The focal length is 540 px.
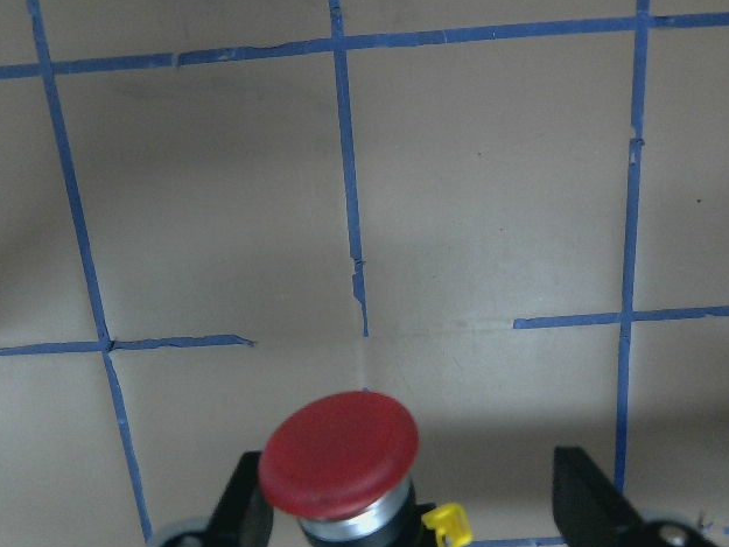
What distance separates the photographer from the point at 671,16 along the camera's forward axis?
0.41 metres

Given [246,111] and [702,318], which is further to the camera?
[702,318]

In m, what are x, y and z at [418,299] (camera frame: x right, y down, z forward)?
(0.048, 0.023, 0.483)

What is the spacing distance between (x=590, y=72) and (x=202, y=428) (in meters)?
0.47

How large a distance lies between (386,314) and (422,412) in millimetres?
105

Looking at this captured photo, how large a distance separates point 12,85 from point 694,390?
2.155 feet

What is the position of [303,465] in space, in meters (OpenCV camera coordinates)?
(-0.015, 0.048, 0.136)

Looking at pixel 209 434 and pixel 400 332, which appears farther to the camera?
pixel 209 434

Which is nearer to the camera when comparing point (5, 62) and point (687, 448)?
point (5, 62)

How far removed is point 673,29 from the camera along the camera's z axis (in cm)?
41.7

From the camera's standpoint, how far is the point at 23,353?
1.668 ft

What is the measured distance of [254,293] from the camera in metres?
0.49

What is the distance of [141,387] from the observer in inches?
20.26

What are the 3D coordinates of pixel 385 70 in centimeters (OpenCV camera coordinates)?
(1.7, -16.3, 43.2)

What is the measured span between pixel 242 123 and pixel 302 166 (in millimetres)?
60

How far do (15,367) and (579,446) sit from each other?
54.2 cm

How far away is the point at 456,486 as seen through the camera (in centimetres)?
53.4

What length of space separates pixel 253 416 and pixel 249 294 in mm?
123

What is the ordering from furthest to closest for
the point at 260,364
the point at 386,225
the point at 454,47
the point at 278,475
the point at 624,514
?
the point at 260,364, the point at 386,225, the point at 454,47, the point at 278,475, the point at 624,514

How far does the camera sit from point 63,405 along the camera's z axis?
0.52 meters

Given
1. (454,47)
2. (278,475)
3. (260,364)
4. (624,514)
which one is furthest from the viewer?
(260,364)

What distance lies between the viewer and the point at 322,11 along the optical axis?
0.42 meters

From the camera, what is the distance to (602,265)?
1.541 feet
